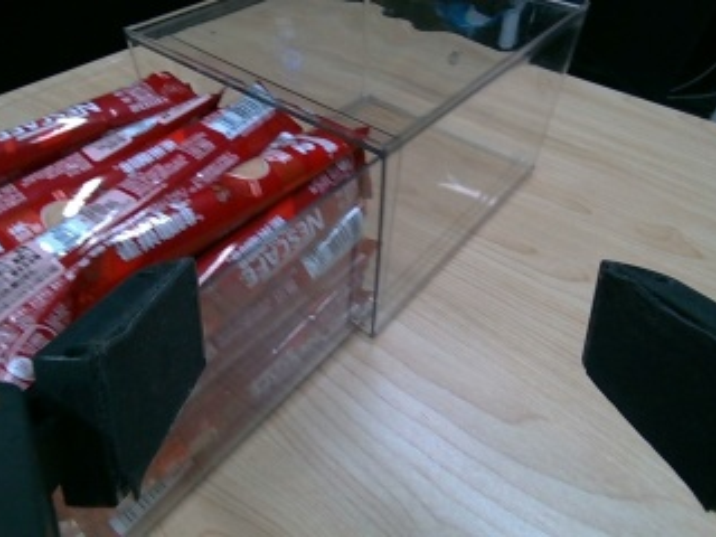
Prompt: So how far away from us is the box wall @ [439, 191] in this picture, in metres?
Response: Approximately 0.221 m.

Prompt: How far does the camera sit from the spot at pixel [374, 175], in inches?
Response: Maybe 6.9 in.

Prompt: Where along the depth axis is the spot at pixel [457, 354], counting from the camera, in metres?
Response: 0.239 m from the camera.

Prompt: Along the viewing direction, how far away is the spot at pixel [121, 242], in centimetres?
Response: The spot at pixel [121, 242] sits about 12.6 cm away.

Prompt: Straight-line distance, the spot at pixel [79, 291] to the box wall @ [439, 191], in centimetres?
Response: They're about 15.3 cm apart.

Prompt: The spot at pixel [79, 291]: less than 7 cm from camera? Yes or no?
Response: No.

